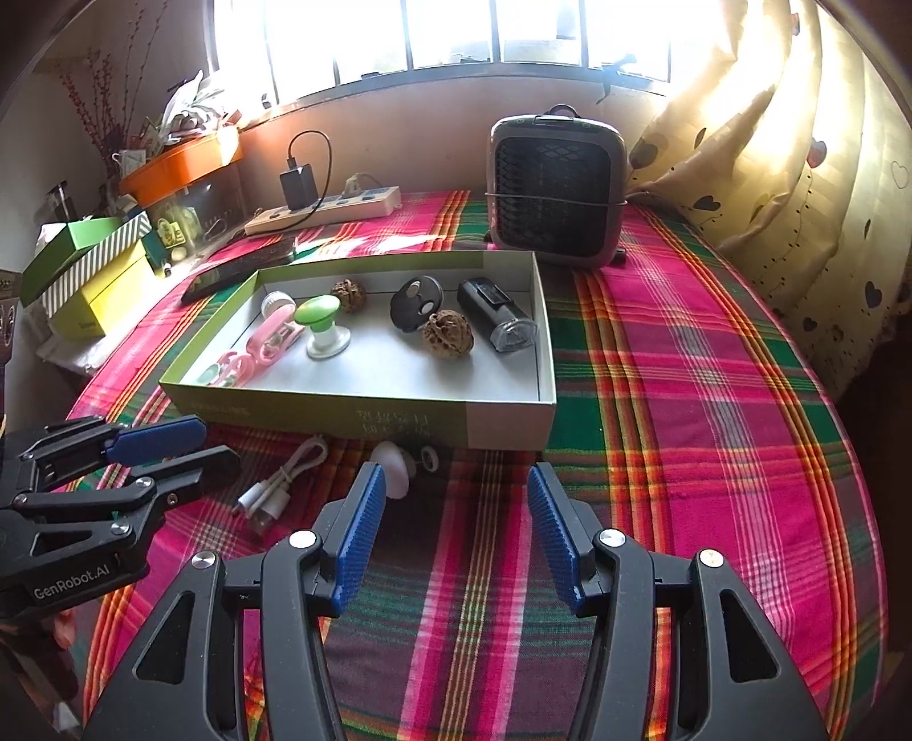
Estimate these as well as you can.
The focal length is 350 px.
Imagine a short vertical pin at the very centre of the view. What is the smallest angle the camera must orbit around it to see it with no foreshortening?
44°

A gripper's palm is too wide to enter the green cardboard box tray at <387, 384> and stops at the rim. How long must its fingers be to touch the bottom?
3.5cm

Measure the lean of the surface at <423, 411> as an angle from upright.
2°

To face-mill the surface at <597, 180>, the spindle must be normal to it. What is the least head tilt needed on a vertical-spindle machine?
83°

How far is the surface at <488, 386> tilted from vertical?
89°

